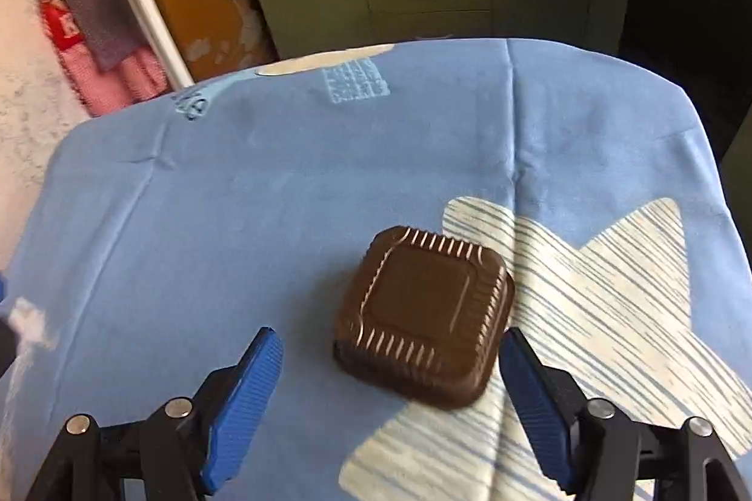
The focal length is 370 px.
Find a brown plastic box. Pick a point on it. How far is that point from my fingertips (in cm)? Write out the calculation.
Where the fingertips would meet: pixel (392, 342), depth ~ 12.9 cm
Brown plastic box: pixel (423, 315), depth ~ 13.5 cm
Ahead = object depth - fingertip depth = 13.5 - 12.9 = 0.6 cm
Right of the fingertips ~ 1.2 cm
Down from the fingertips ~ -0.9 cm
Distance = sqrt(ahead**2 + right**2 + down**2) = sqrt(0.6**2 + 1.2**2 + (-0.9)**2) = 1.6 cm
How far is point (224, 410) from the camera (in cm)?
7.5
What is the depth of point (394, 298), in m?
0.141
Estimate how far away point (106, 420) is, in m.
0.148
